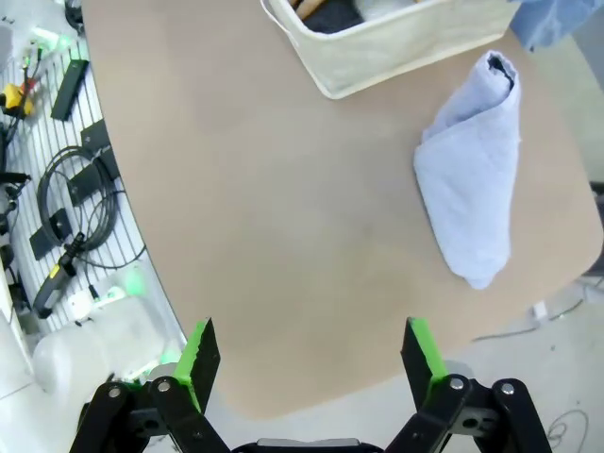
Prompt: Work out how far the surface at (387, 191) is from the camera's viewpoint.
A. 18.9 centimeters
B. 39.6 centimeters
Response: B

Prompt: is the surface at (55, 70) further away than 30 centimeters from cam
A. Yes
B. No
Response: A

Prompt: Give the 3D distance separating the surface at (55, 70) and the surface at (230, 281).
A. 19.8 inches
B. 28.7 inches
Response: B

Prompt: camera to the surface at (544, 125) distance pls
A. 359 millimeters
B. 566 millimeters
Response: A

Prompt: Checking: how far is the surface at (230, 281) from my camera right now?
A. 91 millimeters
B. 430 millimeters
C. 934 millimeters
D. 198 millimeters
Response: B

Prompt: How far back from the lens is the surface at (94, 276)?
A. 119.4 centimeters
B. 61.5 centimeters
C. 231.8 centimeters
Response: B

